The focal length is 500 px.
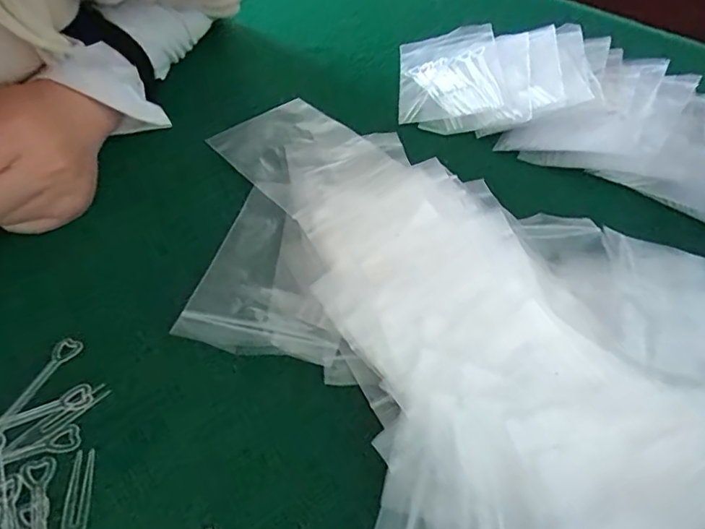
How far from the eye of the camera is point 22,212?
0.838ft

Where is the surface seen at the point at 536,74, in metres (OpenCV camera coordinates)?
(0.138, -0.143, 0.375)

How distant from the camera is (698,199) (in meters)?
0.319

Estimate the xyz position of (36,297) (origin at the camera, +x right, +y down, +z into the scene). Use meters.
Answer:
(-0.208, 0.022, 0.328)

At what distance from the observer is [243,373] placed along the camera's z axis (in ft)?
0.794

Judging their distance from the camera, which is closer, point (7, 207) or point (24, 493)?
point (24, 493)

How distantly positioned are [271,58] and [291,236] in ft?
0.828

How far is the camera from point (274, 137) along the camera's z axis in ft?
1.141

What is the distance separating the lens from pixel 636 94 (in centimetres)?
35.9

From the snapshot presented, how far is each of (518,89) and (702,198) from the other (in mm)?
143

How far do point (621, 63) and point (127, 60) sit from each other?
37.1 cm

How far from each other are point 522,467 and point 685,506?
0.202ft

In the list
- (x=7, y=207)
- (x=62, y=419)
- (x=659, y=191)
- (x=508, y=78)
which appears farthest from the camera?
(x=508, y=78)

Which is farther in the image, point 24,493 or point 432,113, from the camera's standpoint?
point 432,113

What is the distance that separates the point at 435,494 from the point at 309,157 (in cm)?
22.6

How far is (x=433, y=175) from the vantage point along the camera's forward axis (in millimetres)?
281

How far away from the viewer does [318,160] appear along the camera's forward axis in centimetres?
33.5

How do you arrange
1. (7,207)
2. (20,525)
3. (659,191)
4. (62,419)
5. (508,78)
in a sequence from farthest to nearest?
(508,78) > (659,191) > (7,207) > (62,419) > (20,525)

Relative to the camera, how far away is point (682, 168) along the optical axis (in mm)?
325

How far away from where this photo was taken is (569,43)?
15.57 inches

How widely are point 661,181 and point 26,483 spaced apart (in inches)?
14.98

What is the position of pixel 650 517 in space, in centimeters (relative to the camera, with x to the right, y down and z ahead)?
(11.0, 9.4, 18.5)

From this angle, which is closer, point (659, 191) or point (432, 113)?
point (659, 191)
